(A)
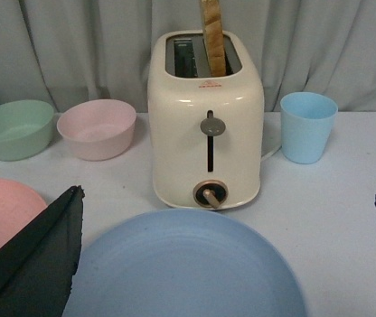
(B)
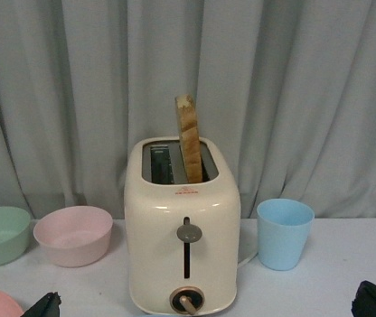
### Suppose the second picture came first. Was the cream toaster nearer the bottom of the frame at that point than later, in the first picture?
yes

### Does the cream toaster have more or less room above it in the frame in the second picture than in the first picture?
more

